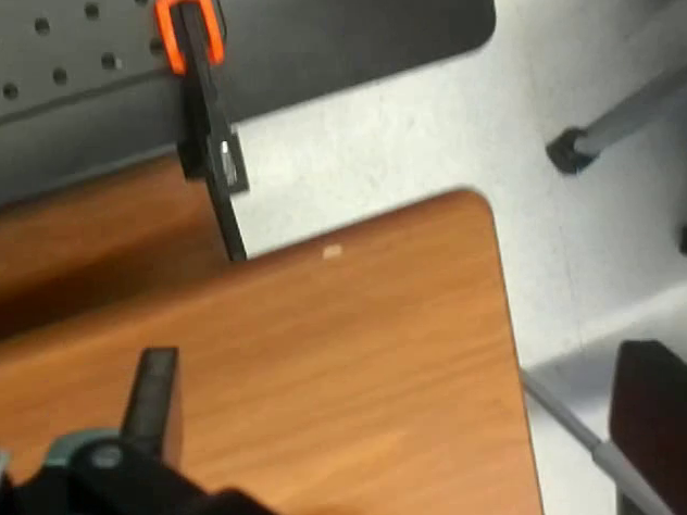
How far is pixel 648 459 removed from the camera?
0.154 m

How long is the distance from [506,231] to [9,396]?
1054 millimetres

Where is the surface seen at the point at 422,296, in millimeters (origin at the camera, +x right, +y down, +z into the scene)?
(42, 22, 445)

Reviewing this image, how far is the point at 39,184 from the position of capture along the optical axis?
0.403 metres

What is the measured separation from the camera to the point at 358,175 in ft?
4.049

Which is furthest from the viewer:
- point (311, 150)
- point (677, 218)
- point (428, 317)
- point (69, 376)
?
point (677, 218)

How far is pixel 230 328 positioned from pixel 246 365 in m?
0.023

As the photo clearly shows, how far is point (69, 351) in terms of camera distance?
388 millimetres

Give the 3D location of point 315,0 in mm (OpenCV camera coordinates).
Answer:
(-16, -136, 428)

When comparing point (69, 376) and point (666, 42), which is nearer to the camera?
point (69, 376)

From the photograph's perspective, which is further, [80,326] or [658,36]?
[658,36]

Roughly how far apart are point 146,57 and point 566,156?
0.988 metres

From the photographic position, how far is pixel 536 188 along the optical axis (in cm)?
133.6

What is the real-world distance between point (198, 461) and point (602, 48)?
1094 mm

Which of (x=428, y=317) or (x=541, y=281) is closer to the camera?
(x=428, y=317)

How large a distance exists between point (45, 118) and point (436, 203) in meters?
0.210

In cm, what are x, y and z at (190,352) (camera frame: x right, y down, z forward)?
(-8.0, 5.0, 41.0)

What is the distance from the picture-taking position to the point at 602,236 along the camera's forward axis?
139.6 centimetres

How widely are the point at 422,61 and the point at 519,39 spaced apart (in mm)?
869

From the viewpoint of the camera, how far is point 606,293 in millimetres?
1431

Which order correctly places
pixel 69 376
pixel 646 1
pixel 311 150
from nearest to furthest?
pixel 69 376 → pixel 311 150 → pixel 646 1

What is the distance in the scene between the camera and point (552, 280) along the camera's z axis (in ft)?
4.564

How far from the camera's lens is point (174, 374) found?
143 mm
